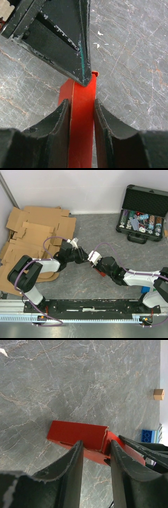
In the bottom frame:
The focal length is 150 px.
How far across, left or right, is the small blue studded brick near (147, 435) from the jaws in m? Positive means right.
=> +0.163
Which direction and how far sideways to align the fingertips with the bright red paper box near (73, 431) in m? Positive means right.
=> -0.024
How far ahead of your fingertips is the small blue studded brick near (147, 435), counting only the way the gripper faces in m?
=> 0.199
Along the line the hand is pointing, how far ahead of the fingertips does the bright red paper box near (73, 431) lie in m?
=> 0.017
